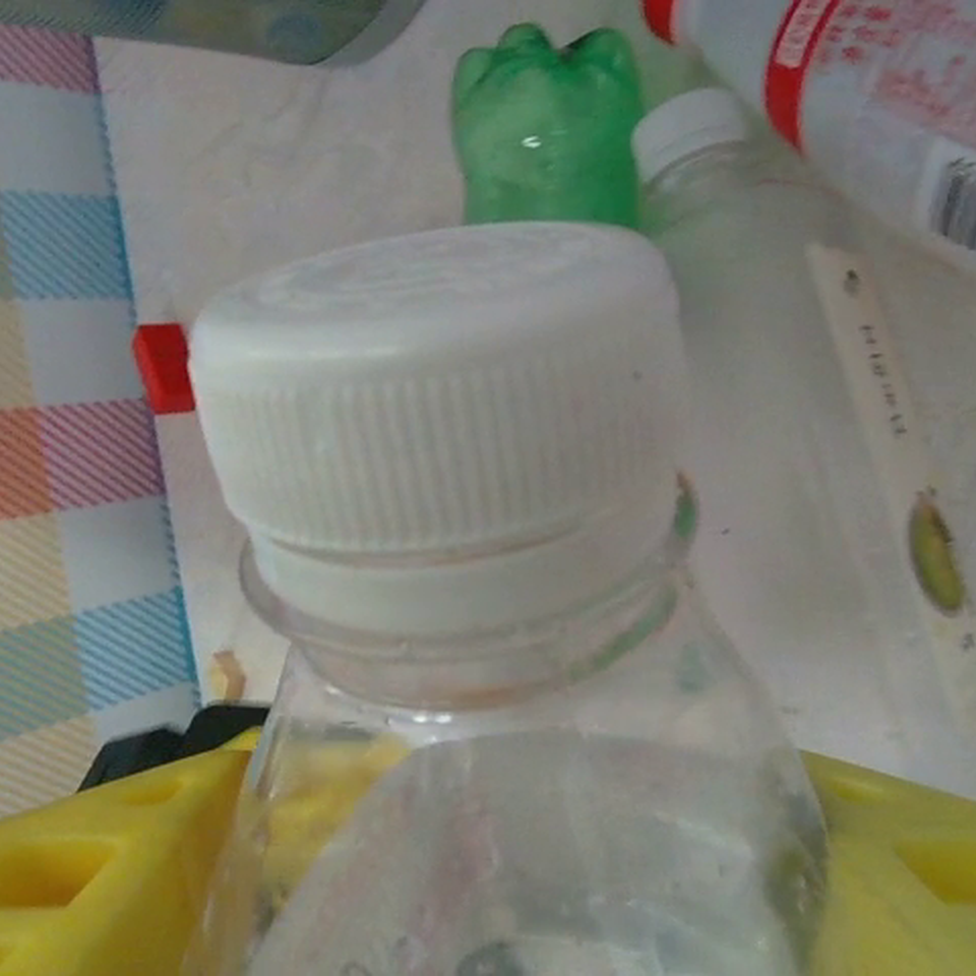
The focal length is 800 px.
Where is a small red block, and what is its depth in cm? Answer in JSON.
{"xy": [159, 344], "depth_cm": 56.6}
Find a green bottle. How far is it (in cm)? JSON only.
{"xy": [543, 112], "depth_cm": 23.4}
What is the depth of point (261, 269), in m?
0.480
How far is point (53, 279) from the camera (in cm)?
65.9
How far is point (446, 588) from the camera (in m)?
0.063
